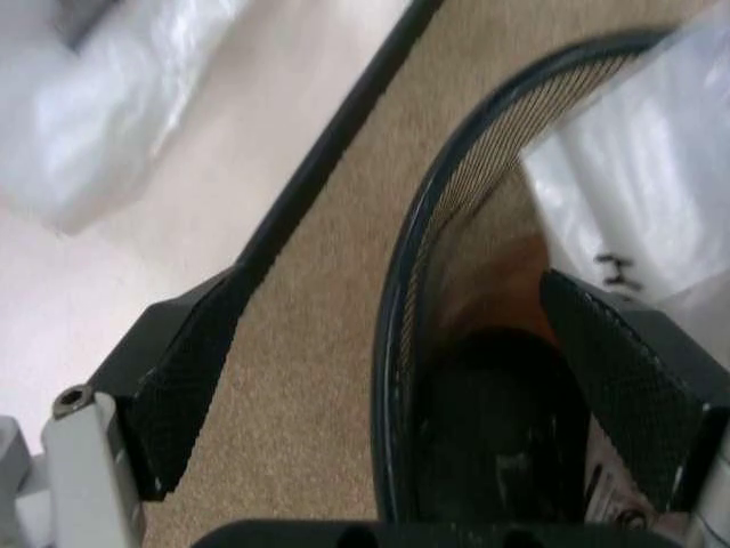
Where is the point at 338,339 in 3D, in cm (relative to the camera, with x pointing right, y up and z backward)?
(-2.6, -5.2, -41.5)

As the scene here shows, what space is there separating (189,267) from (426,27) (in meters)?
0.40

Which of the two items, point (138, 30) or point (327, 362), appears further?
point (327, 362)

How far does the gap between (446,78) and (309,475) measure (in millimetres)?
415

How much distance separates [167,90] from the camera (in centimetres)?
24.7

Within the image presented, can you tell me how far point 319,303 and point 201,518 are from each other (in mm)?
207

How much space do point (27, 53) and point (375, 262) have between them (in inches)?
12.57

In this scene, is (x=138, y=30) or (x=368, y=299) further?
(x=368, y=299)

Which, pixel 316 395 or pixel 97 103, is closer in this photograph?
pixel 97 103

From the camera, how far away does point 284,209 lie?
0.43m

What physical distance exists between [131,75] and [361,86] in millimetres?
287

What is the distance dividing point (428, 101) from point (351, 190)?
143mm

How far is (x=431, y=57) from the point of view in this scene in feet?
1.69

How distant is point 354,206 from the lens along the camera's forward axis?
460 millimetres

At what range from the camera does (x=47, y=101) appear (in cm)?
20.3

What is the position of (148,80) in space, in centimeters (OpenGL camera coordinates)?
(-13.8, 9.6, -23.8)

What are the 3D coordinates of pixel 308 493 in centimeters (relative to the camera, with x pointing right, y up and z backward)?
(-5.4, -16.4, -37.4)

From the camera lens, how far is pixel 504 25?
0.52 meters

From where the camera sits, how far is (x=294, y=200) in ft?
1.44

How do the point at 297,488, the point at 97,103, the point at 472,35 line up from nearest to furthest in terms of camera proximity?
1. the point at 97,103
2. the point at 297,488
3. the point at 472,35

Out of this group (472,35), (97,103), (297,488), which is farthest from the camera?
(472,35)

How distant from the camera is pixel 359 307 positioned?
423 millimetres

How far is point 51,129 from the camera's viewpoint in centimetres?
21.1
